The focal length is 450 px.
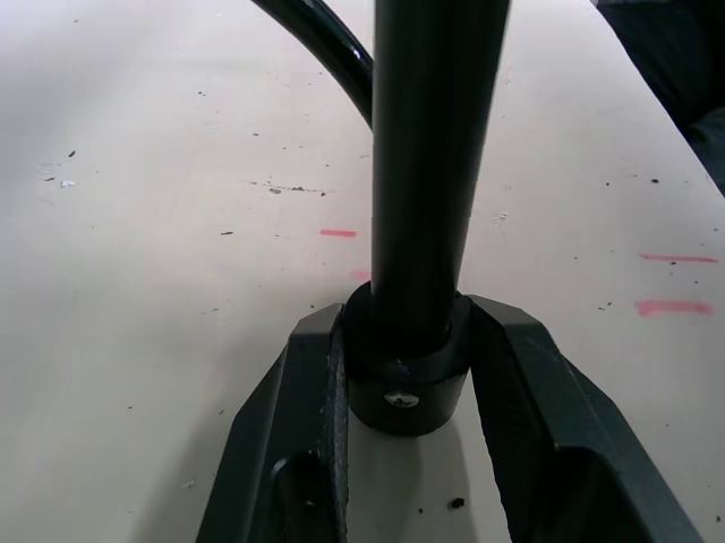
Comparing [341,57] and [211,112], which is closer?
[341,57]

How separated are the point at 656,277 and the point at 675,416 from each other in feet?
0.147

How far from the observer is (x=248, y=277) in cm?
12.7

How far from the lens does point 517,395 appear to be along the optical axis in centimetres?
6.6

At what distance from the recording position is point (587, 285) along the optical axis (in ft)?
0.420

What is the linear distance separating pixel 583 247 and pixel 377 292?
8.7cm

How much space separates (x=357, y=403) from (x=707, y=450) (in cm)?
7.7

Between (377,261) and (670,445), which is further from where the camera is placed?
(670,445)

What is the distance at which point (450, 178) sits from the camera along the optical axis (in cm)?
6.3

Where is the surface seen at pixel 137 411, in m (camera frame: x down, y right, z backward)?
(0.032, -0.051, -0.101)

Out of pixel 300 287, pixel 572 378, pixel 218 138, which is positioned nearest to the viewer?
pixel 572 378

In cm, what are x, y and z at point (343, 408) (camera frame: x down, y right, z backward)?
(2.5, -0.4, -8.1)

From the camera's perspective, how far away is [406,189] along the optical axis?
0.065m

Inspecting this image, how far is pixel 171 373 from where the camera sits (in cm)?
10.7

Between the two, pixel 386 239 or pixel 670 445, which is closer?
pixel 386 239

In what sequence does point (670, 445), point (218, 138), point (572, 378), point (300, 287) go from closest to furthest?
point (572, 378) < point (670, 445) < point (300, 287) < point (218, 138)

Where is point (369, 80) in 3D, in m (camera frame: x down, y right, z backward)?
(-0.033, 0.001, -0.077)

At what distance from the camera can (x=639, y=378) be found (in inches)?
4.27

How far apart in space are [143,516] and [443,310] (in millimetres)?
71

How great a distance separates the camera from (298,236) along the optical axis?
0.138 meters

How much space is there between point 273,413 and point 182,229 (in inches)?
3.68

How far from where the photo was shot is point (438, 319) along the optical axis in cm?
7.9

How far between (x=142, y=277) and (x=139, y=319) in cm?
1.5
